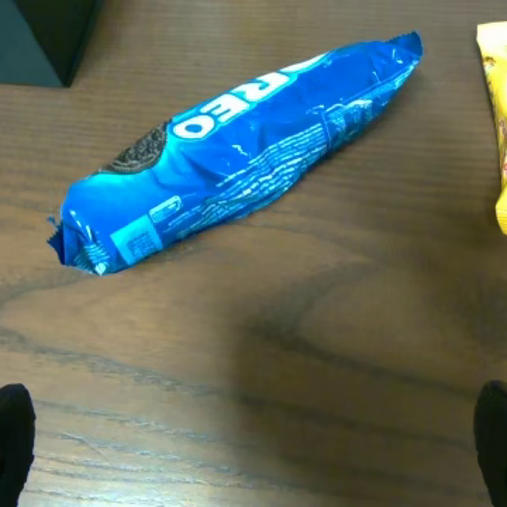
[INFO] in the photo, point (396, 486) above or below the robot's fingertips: below
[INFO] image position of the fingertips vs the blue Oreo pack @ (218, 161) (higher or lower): lower
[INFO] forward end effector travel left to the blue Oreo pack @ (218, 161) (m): 0.119
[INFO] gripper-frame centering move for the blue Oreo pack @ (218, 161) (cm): 1.3 to the left, 2.6 up
